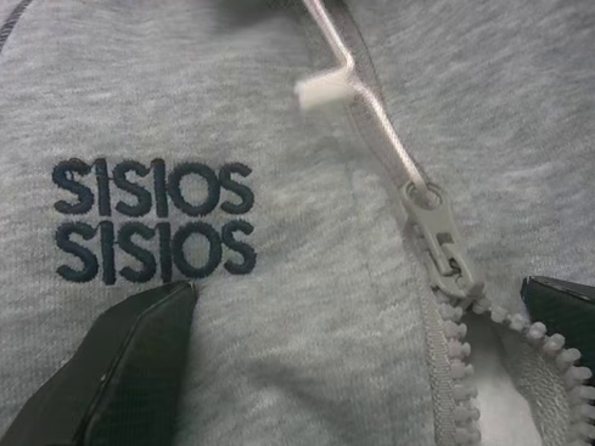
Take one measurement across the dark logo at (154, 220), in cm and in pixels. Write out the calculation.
Physical size ≈ 2.5 cm
Edges: (152, 161), (156, 274)
Size in the image = √((156 - 152)² + (274 - 161)²) = 113 px
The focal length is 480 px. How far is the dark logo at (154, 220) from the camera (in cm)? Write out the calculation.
Depth = focal length × physical size / size in the image = 480 × 2.5 / 113 = 10.6 cm
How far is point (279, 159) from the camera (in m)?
0.112
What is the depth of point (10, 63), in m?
0.114
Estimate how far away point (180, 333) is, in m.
0.095
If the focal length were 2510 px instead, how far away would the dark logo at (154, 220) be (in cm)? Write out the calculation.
Depth = focal length × physical size / size in the image = 2510 × 2.5 / 113 = 55.5 cm
